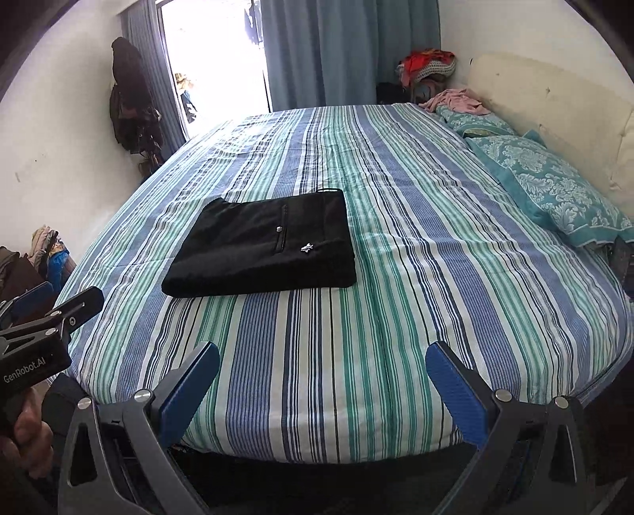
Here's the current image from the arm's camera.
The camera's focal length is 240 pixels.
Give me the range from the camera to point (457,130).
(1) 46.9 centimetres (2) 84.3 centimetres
2
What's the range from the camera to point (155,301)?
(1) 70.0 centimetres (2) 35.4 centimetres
2
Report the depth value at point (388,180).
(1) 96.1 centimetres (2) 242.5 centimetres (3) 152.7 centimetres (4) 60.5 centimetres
4
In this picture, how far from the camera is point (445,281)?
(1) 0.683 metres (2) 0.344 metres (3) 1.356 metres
2
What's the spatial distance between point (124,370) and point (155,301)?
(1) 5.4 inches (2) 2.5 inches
1
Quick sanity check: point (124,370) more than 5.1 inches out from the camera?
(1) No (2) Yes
2
